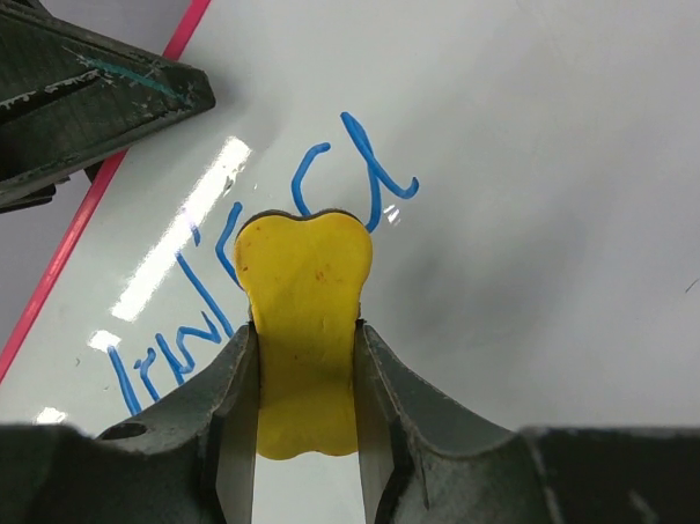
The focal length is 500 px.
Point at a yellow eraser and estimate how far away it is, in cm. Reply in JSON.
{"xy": [301, 255], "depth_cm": 13.2}
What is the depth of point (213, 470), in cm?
6.2
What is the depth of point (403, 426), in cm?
7.6
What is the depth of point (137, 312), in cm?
19.9
